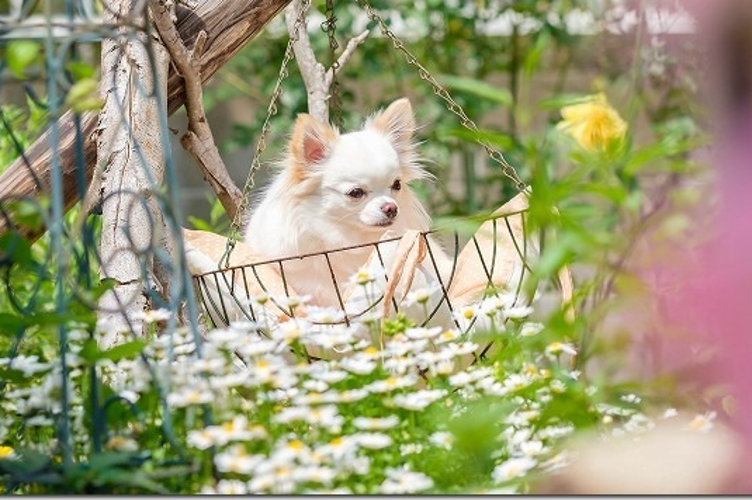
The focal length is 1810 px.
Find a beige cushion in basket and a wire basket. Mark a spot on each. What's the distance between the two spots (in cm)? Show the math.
Beige cushion in basket: pixel (492, 261), depth ≈ 208.8 cm
Wire basket: pixel (380, 278), depth ≈ 202.4 cm
Offset across the image ≈ 13.1 cm
Depth offset = 208.8 - 202.4 = 6.4 cm
Straight-line distance = √(offset across the image² + depth offset²) = √(13.1² + 6.4²) = 14.6 cm
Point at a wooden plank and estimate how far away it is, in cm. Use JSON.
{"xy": [225, 28], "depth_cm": 205.6}
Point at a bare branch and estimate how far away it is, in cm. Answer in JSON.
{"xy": [193, 96], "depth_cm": 206.5}
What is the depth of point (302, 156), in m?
2.37
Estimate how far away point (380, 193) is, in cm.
236.2
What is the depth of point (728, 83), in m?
0.96
